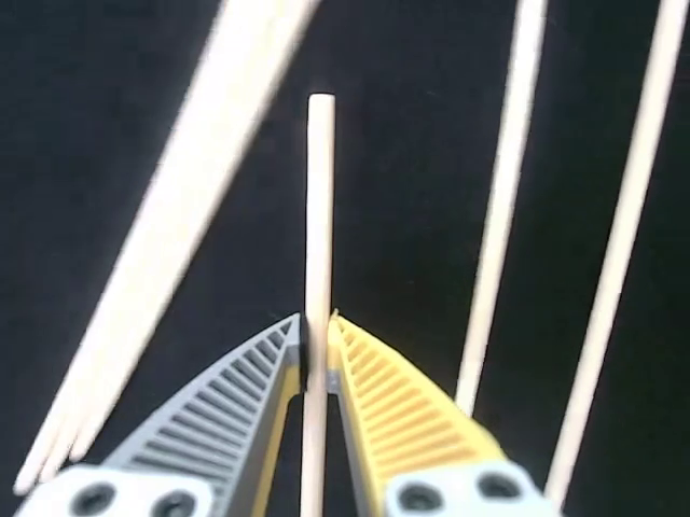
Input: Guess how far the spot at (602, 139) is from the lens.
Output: I'd say 130 millimetres.
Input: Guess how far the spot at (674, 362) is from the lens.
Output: I'd say 145 millimetres.
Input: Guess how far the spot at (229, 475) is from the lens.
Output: I'd say 79 millimetres.
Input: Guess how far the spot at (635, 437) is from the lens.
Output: I'd say 151 millimetres.
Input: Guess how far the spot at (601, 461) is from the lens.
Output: I'd say 153 millimetres.
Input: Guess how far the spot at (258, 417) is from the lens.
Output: I'd say 93 millimetres.
